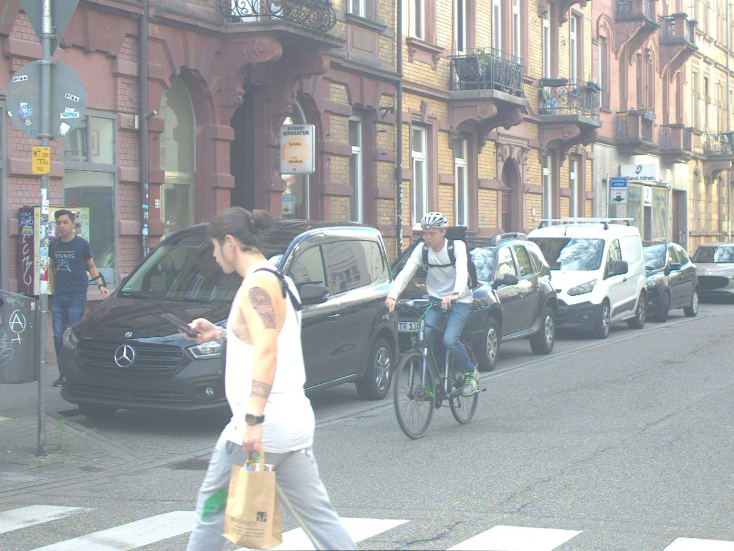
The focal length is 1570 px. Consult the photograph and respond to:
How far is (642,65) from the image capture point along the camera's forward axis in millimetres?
46754

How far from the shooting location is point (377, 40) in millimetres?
27982

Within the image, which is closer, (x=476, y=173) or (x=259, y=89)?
(x=259, y=89)

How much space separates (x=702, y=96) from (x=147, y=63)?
37.4 meters

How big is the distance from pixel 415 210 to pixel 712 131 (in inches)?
1155

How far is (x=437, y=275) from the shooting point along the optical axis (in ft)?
43.9

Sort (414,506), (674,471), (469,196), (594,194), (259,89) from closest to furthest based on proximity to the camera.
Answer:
(414,506) → (674,471) → (259,89) → (469,196) → (594,194)

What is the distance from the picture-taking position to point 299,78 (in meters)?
24.2

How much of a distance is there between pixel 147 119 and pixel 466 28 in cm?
1311

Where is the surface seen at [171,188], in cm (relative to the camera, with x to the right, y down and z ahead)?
(-263, -117, 2119)

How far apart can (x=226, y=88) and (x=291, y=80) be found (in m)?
2.01

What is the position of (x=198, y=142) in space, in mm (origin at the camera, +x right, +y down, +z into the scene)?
(-2468, -1930, 22980)

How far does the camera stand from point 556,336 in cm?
2148

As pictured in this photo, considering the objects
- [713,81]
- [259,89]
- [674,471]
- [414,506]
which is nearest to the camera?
[414,506]

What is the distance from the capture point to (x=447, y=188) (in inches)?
1238

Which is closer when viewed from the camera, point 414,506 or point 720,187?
point 414,506

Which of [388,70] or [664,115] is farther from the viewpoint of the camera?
[664,115]

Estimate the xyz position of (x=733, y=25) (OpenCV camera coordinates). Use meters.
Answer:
(14.39, -9.72, 61.61)

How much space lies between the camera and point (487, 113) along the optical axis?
32.0m

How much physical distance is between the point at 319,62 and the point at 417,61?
5.97 m

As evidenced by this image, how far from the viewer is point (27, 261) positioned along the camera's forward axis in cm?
1834

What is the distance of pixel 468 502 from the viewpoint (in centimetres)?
959

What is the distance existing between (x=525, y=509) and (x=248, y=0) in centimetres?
1550
